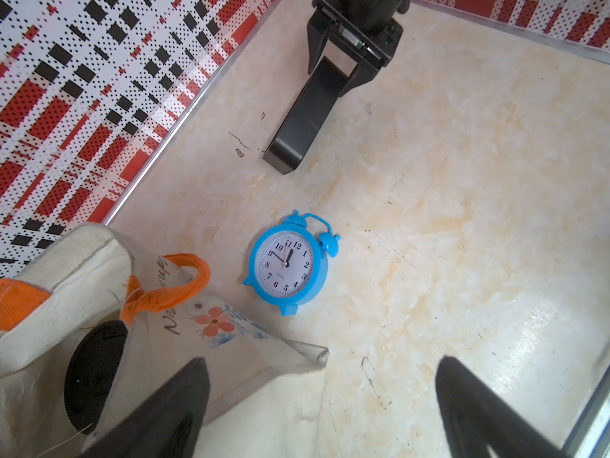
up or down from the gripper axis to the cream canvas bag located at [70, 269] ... Down
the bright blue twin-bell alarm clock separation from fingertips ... 26.7cm
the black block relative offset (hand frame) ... Left: 1.8cm; up: 5.7cm; forward: 30.6cm
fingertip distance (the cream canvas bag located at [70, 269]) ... 24.5cm
